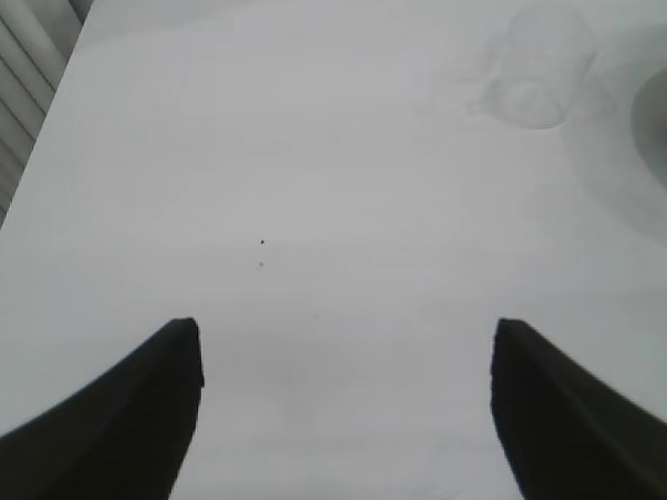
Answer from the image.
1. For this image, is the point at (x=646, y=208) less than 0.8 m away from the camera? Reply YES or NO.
YES
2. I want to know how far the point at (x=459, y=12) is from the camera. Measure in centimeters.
55.4 cm
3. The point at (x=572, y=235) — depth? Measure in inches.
16.1 in
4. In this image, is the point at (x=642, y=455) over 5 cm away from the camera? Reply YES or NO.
YES
